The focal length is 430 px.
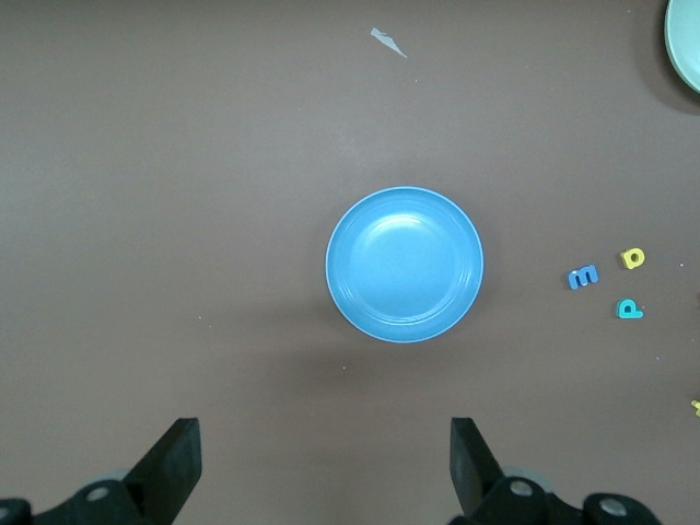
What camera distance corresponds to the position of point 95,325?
571 millimetres

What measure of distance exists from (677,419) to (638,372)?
89 millimetres

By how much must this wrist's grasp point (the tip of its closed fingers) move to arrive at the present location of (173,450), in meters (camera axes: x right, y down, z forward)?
(-0.044, -0.007, -0.037)

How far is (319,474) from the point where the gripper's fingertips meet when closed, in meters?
0.489

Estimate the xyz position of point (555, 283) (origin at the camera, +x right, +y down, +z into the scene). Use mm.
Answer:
(266, 22, 556)

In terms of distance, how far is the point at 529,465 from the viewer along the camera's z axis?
58.9 cm

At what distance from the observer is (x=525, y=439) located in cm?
58.4

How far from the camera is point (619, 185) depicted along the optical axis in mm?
540

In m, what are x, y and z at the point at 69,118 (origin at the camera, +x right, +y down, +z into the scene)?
(-0.363, -0.190, 0.537)

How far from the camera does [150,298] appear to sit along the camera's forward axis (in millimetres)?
566

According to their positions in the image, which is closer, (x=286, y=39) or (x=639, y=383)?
(x=286, y=39)

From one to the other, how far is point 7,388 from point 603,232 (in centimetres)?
83.5

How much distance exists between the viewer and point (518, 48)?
1.707 feet

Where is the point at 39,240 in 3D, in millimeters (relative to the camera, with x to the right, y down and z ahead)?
(-416, -36, 557)

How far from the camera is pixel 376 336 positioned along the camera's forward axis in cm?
54.4

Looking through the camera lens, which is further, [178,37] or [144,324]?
[144,324]

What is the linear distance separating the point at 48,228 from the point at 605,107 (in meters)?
0.735

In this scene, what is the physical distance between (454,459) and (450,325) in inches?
15.92

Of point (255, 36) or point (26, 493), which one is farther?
point (26, 493)

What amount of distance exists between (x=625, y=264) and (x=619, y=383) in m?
0.164

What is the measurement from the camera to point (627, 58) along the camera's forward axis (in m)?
0.520

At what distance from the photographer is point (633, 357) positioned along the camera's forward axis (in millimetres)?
568

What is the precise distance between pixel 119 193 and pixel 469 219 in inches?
17.69

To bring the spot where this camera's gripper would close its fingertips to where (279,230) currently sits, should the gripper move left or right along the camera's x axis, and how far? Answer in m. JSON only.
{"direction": "left", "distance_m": 0.086}

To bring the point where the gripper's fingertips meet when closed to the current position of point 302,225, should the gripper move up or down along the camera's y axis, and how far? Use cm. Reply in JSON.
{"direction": "up", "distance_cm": 11.6}
